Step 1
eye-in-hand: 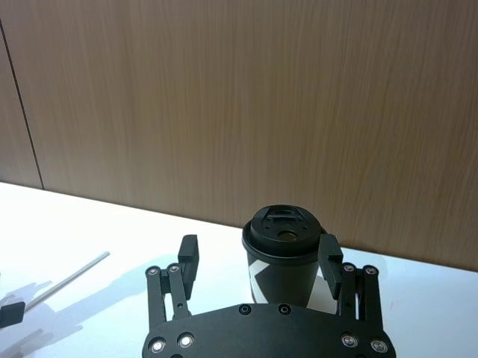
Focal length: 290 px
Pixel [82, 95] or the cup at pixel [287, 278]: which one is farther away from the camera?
pixel [82, 95]
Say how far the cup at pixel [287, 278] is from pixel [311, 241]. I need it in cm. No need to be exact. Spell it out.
four centimetres
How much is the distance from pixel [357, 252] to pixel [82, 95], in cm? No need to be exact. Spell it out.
fifty-two centimetres
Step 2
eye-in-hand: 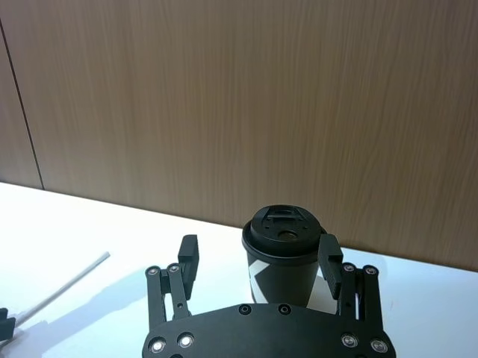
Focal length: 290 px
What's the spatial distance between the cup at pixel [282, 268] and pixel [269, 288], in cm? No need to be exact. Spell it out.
four centimetres
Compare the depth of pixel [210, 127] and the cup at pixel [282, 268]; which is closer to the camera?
the cup at pixel [282, 268]
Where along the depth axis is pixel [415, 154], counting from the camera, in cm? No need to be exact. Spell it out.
thirty-seven centimetres
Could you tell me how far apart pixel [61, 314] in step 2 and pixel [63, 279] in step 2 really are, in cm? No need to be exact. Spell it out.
six centimetres
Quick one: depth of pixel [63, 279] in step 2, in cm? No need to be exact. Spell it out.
thirty-eight centimetres
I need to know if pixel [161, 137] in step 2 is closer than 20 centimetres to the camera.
no
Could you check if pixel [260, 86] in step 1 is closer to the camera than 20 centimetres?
no
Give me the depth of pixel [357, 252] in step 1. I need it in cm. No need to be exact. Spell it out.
forty-four centimetres
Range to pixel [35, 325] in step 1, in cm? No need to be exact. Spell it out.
thirty-two centimetres
